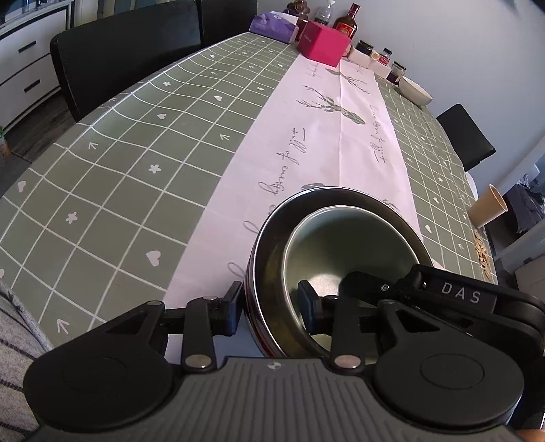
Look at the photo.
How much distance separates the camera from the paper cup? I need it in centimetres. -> Around 40 centimeters
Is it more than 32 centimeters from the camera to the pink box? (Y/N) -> Y
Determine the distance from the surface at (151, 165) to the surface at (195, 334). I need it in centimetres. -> Around 24 centimeters
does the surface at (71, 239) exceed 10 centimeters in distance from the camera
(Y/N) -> Y
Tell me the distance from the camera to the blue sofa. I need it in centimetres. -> Not in view
